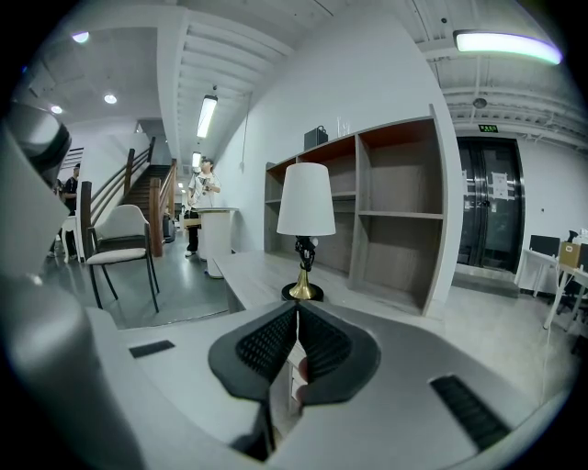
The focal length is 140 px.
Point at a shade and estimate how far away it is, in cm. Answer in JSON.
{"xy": [307, 201], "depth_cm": 29.9}
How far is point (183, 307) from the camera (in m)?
0.847
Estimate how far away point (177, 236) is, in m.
3.345
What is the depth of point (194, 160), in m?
2.938
